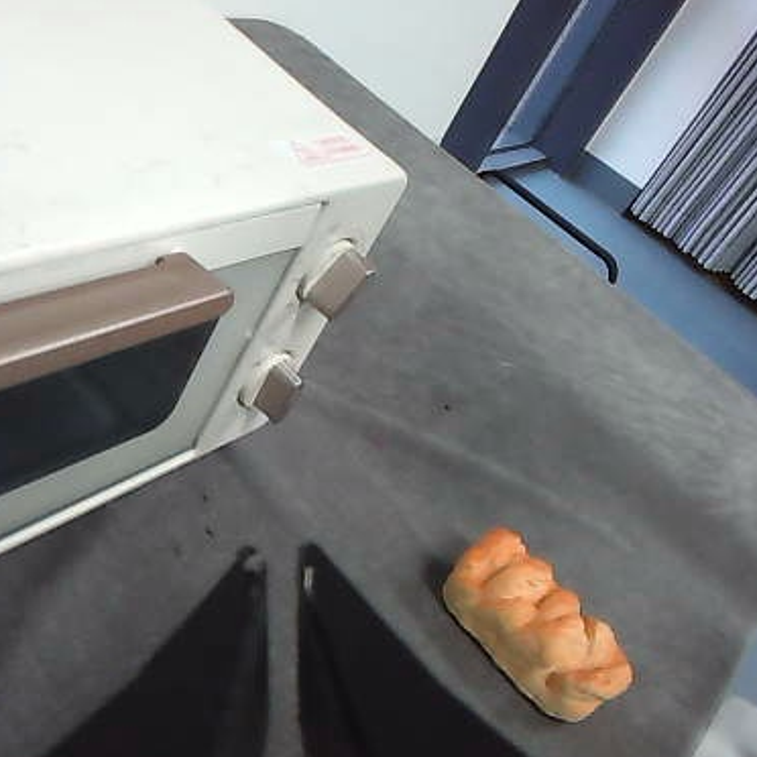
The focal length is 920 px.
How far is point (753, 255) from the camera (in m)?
3.023
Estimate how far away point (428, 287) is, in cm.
77.4
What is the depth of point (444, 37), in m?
1.449
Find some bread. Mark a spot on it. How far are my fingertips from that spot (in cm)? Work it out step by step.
Where the fingertips would meet: pixel (292, 575), depth ≈ 12.3 cm
Bread: pixel (538, 621), depth ≈ 47.7 cm
Ahead = object depth - fingertip depth = 47.7 - 12.3 = 35.4 cm
Right of the fingertips ≈ 13.0 cm
Down from the fingertips ≈ 10.9 cm
Total distance = √(ahead² + right² + down²) = √(35.4² + 13.0² + 10.9²) = 39.3 cm
